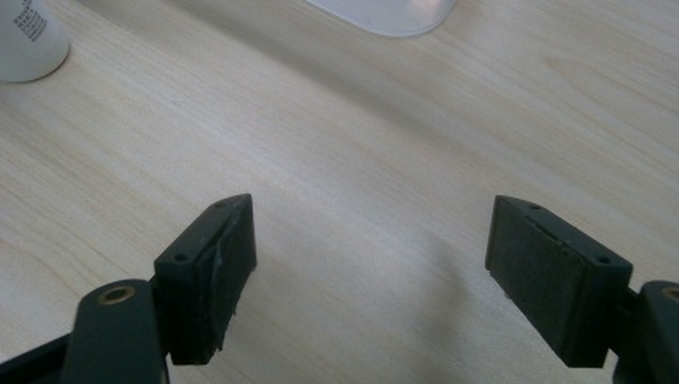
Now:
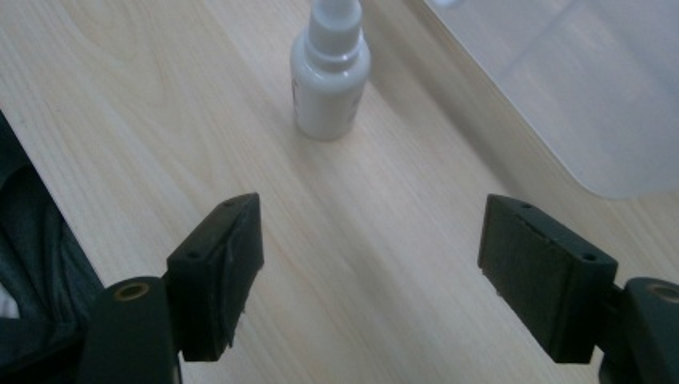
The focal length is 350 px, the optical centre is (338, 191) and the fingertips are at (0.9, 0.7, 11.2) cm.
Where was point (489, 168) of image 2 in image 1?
[274, 58]
